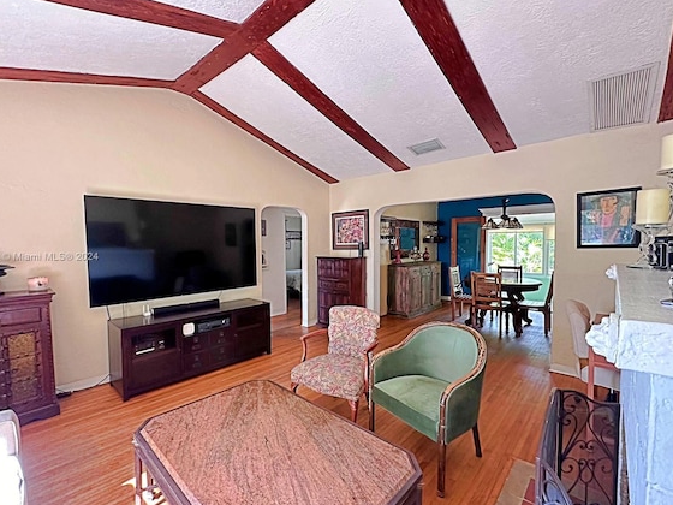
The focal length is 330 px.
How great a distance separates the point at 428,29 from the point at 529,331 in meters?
4.75

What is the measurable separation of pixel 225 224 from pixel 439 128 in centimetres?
272

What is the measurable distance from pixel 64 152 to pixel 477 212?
716 centimetres

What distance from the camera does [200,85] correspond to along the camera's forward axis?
3577mm

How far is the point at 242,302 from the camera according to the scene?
13.6 ft

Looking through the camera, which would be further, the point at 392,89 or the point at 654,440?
the point at 392,89

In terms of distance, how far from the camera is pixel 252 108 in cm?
384

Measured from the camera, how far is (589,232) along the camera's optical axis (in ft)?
11.3

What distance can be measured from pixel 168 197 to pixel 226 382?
215 cm

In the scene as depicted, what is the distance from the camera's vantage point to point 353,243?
219 inches

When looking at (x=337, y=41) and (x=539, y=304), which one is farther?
(x=539, y=304)

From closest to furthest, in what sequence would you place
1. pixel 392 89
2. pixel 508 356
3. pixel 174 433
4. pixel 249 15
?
pixel 174 433, pixel 249 15, pixel 392 89, pixel 508 356

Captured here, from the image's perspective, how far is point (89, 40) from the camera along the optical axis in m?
2.36

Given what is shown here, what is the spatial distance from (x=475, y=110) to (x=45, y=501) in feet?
14.1

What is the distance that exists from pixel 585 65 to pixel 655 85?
2.16ft

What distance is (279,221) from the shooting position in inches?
254

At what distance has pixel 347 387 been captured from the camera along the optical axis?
2.40 meters

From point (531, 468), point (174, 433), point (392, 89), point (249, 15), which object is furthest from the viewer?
point (392, 89)

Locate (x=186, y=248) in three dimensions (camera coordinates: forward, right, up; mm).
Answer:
(3660, -1686, 43)

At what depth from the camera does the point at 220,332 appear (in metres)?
3.64

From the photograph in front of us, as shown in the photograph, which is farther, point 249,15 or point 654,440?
point 249,15

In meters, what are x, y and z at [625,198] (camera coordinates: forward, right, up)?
(3.24, 2.77, 0.51)

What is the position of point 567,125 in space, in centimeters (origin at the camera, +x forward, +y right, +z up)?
(330, 226, 124)
